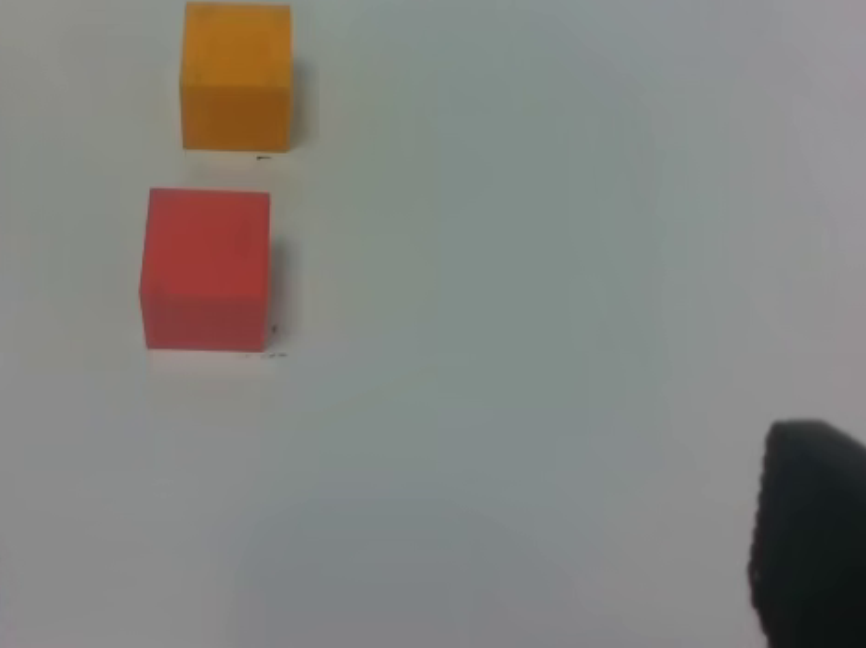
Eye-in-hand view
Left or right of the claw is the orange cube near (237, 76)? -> Left.
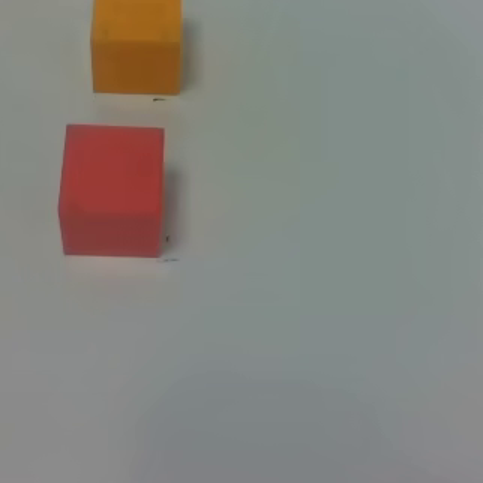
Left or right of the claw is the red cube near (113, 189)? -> Left.
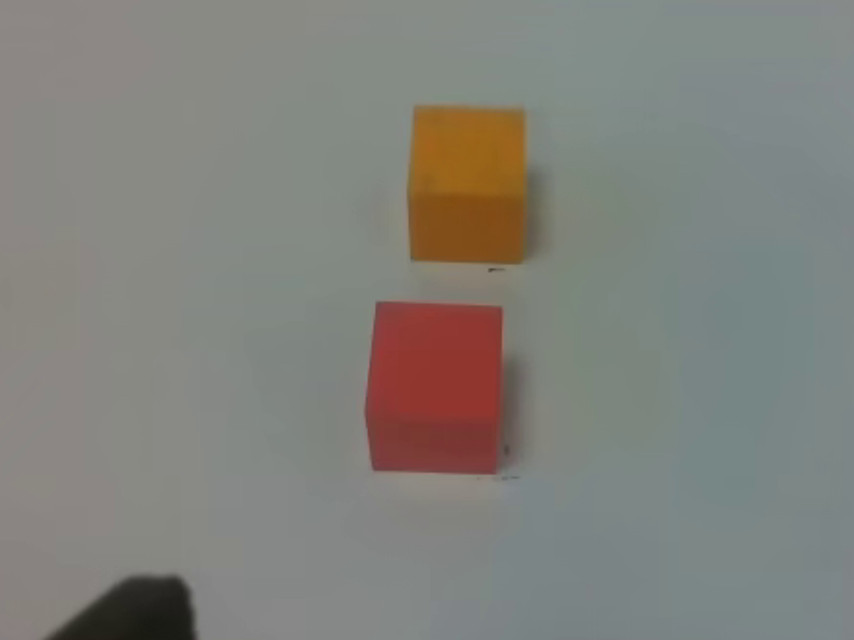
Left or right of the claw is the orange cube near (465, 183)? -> Left.
